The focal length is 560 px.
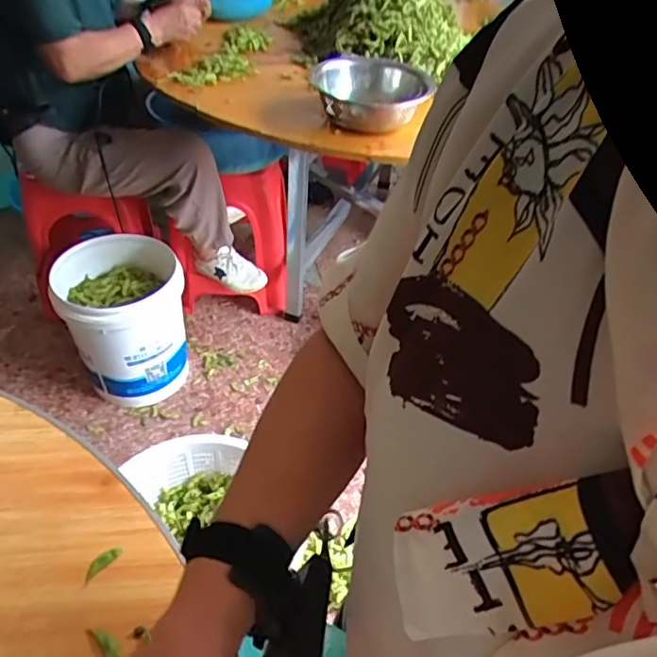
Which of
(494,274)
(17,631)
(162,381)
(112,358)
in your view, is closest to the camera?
(494,274)

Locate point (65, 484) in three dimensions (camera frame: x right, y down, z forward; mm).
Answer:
(-253, 150, 541)

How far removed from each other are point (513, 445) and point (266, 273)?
5.124 ft

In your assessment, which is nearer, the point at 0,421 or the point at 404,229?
the point at 404,229

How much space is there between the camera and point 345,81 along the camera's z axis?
3.689ft

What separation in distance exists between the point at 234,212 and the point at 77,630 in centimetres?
157.7

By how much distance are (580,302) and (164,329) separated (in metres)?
1.336

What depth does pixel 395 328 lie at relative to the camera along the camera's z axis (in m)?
0.268

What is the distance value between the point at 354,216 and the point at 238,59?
2.970ft

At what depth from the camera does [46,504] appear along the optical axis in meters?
0.527

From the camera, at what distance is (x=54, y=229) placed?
5.402ft

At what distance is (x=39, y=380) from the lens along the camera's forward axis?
1.597 m

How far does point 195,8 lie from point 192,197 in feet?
1.414

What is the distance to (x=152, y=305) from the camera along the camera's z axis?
4.421ft

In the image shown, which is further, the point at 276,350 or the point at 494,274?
the point at 276,350

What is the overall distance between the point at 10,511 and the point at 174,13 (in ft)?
3.668

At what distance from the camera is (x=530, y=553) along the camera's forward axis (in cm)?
18.4

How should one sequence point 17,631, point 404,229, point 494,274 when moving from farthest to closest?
point 17,631 → point 404,229 → point 494,274

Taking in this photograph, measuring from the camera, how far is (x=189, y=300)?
1780mm

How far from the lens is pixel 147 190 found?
143.5 centimetres

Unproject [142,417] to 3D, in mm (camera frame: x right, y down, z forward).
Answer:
(-505, 241, 1521)

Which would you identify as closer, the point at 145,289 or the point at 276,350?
the point at 145,289

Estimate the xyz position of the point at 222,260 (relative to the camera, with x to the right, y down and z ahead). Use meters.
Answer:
(-0.313, -0.202, 1.657)
